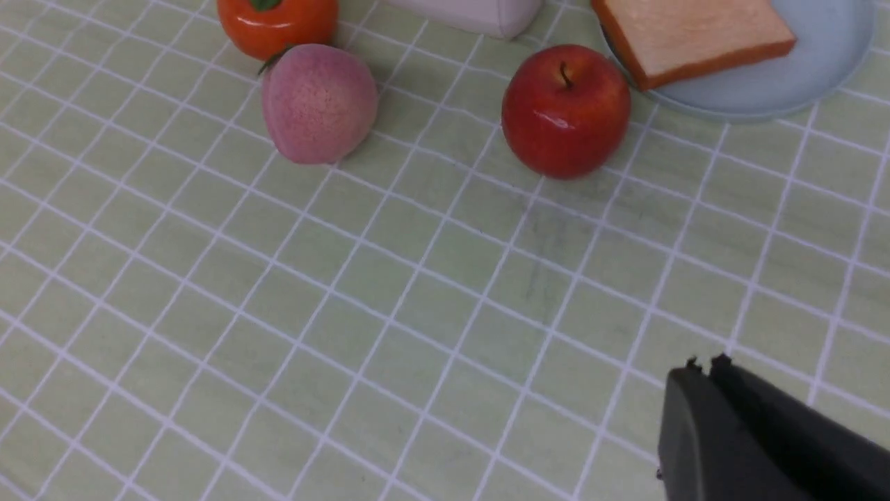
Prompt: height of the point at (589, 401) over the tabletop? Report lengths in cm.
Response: Approximately 0.0 centimetres.

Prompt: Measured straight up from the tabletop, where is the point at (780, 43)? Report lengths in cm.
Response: Approximately 3.4 centimetres.

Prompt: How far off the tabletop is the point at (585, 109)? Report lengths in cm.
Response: Approximately 6.8 centimetres.

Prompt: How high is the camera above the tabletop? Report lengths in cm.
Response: Approximately 38.0 centimetres.

